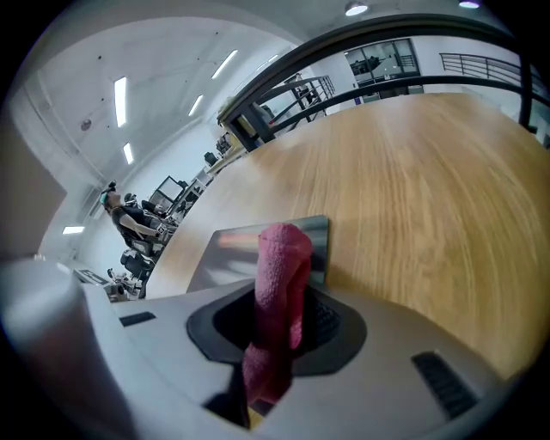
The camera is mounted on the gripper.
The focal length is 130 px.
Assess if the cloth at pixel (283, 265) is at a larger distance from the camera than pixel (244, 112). no
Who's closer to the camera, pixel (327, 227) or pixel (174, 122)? pixel (327, 227)
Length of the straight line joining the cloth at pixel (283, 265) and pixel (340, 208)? 9.2 centimeters
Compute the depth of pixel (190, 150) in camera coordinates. 407.0 centimeters
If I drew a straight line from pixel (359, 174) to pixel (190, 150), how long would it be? 583.0 centimeters
